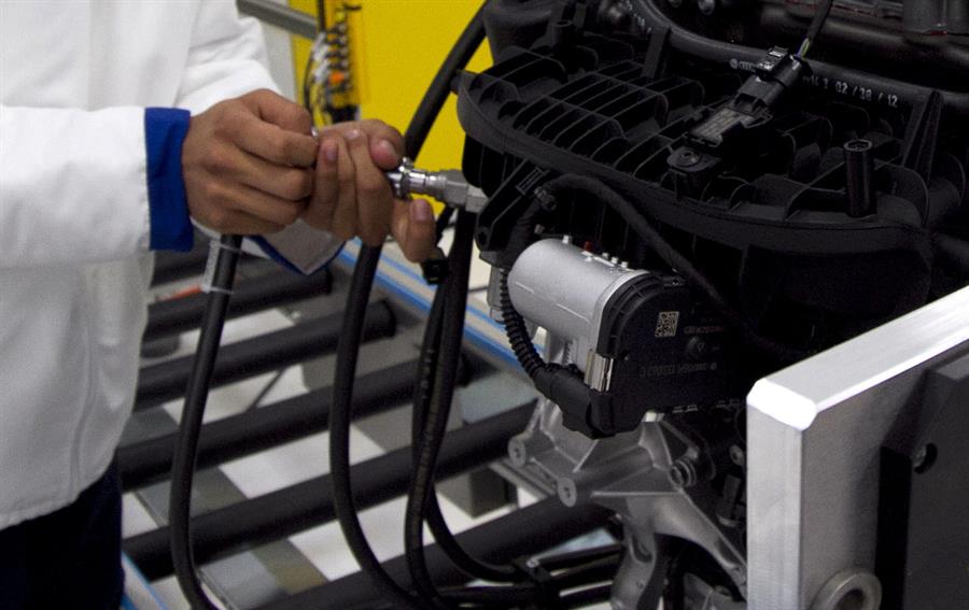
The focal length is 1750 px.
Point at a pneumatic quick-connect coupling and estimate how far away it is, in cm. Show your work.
Pixel: (436, 186)
Edge pixels: (387, 172), (487, 200)
Span in the image = sqrt((487 - 387)^2 + (200 - 172)^2) = 104 px
Actual span: about 7.5 cm
Distance = focal length * actual span / span in the image = 1750 * 7.5 / 104 = 126.2 cm
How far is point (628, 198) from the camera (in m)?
1.08
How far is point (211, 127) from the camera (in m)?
1.31
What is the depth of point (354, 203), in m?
1.33
